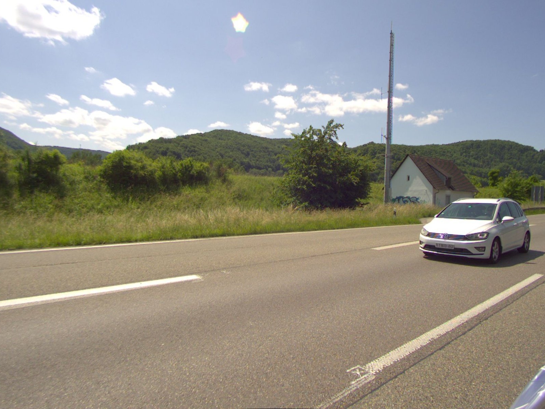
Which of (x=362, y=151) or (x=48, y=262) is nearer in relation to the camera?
(x=48, y=262)

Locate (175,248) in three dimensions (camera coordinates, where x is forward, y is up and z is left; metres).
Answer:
(10.26, -1.28, 2.90)

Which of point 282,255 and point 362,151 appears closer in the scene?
point 282,255

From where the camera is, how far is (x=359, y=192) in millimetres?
32357

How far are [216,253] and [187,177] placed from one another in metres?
23.2

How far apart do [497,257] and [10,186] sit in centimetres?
2689

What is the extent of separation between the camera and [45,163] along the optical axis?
2408cm

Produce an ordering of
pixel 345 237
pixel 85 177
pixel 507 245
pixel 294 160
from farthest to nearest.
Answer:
pixel 294 160, pixel 85 177, pixel 345 237, pixel 507 245

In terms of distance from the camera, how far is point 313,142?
29782 millimetres

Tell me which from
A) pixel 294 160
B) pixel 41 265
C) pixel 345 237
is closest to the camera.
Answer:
pixel 41 265

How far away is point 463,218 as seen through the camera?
8569 mm

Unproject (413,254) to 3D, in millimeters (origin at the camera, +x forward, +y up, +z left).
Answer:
(9211, -1308, -3881)

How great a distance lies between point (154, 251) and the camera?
9757 millimetres

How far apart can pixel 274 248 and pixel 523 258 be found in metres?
6.57

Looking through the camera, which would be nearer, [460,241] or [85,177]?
[460,241]

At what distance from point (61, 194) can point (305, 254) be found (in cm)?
2101

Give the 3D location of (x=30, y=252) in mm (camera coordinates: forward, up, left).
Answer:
(9608, -1289, 6742)

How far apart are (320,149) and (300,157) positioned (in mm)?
2104

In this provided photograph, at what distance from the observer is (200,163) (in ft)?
106

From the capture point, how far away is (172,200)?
2721cm

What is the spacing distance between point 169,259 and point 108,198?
18963 millimetres

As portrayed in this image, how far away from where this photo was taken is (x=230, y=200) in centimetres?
3113

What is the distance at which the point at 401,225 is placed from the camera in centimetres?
1915
